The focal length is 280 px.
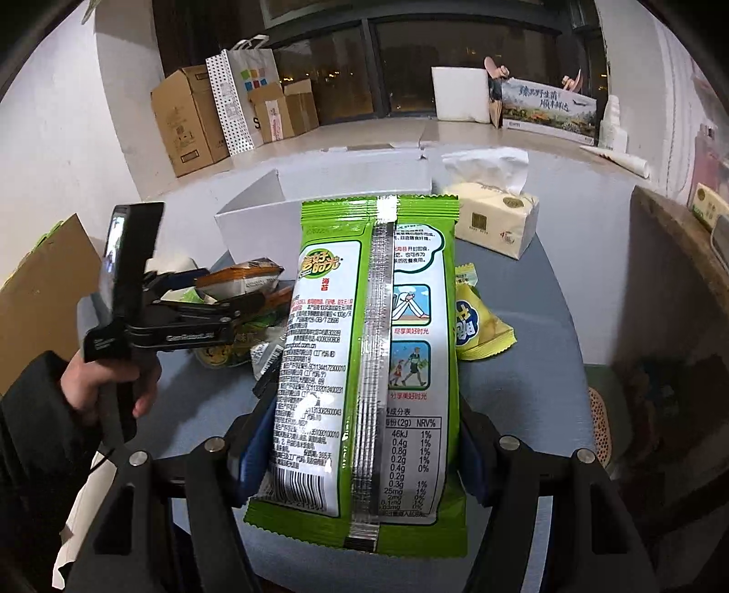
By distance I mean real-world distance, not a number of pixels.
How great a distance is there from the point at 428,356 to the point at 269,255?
0.330 m

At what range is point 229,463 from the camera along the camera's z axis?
66 millimetres

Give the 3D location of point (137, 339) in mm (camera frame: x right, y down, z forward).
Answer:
(-151, 16, 146)

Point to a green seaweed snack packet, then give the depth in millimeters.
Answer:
(365, 356), 88 millimeters

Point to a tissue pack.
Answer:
(497,218)

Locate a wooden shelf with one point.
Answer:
[679, 237]

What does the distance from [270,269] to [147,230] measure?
11.6 cm

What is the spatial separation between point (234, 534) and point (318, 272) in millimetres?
93

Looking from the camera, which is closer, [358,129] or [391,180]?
[391,180]

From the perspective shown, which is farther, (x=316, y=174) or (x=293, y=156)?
(x=293, y=156)

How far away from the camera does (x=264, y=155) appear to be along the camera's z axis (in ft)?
1.956

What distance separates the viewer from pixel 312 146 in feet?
1.783

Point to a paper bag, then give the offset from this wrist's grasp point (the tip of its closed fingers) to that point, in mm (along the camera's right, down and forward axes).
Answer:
(242, 100), offset (-378, -726, 514)

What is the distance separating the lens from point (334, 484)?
0.074 metres

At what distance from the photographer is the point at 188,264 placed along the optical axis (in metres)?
0.812

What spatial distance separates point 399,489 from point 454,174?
1.353 ft

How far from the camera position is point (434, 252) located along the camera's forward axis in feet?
0.335

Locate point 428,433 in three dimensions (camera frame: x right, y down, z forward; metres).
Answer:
(0.020, 0.035, 0.075)

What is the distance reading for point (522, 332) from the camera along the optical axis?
26.2 cm

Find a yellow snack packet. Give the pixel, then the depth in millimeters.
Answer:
(478, 324), 214 millimeters

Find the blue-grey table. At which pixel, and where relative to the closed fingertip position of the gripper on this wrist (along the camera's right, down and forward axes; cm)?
[537, 378], offset (16.8, 2.3, 9.4)

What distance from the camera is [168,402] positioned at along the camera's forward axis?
0.868 ft
